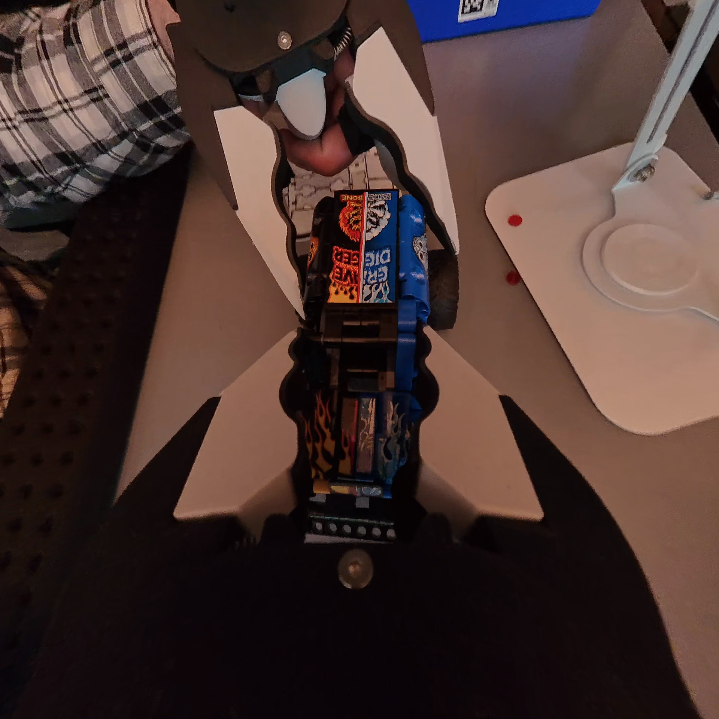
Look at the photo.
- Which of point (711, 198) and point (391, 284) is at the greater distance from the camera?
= point (711, 198)
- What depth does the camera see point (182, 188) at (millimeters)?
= 317
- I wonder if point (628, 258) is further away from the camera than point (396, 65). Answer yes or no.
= yes
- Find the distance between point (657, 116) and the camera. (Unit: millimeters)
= 196
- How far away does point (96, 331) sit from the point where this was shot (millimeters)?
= 250
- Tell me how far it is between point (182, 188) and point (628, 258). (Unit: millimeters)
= 411
